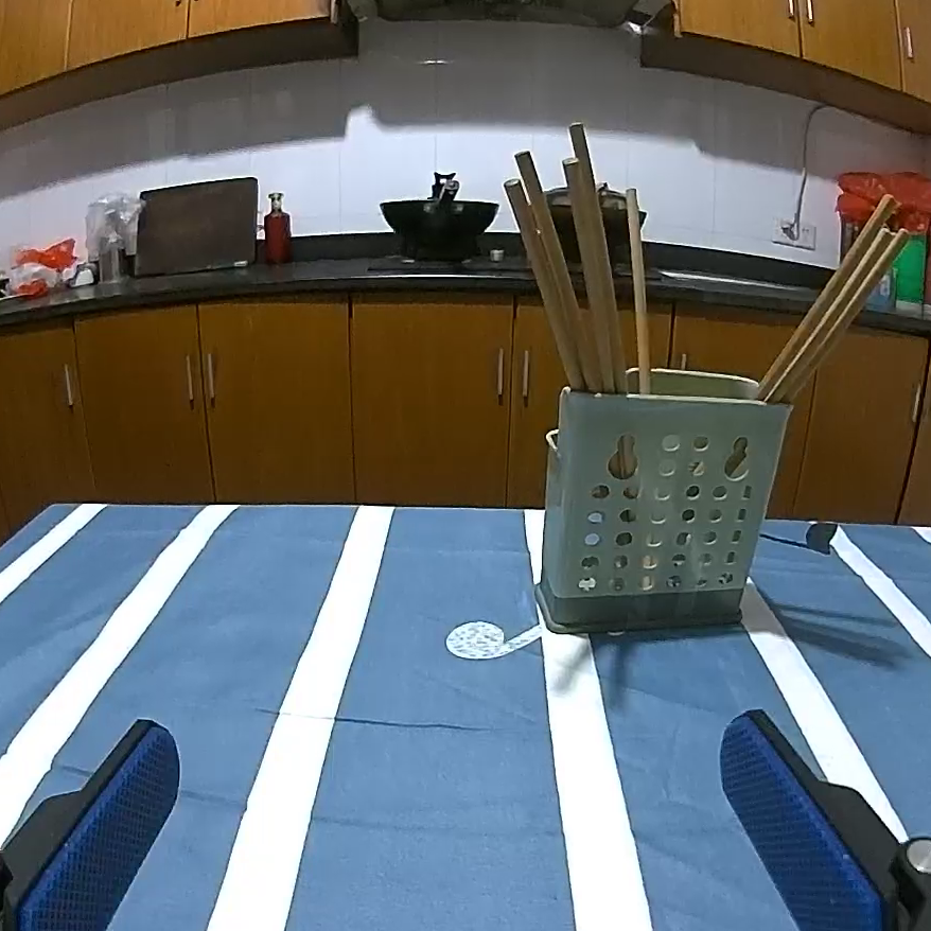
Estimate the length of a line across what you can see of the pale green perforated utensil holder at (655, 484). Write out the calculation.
True span: about 15.3 cm
Edges: (654, 627), (672, 370)
Span in the image = sqrt((672 - 654)^2 + (627 - 370)^2) = 258 px
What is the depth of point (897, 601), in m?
0.398
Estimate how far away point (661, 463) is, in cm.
32.9
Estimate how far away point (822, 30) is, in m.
1.191
